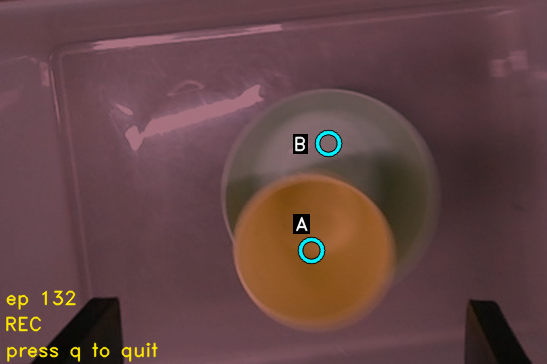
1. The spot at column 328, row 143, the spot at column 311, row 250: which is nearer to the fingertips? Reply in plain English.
The spot at column 311, row 250 is the closer one.
